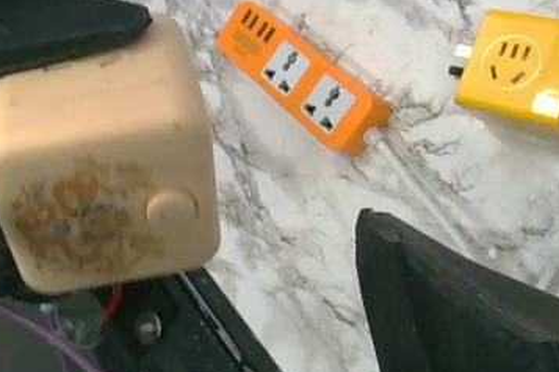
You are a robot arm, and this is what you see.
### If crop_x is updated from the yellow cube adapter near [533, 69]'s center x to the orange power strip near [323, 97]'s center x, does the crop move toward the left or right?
left

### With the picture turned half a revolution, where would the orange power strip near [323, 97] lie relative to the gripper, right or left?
left

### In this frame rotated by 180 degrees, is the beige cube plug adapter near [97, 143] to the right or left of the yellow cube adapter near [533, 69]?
right

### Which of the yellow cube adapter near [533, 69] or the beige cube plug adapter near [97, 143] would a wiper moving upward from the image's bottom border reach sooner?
the beige cube plug adapter

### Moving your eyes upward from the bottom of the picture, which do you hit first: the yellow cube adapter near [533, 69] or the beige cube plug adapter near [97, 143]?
the beige cube plug adapter

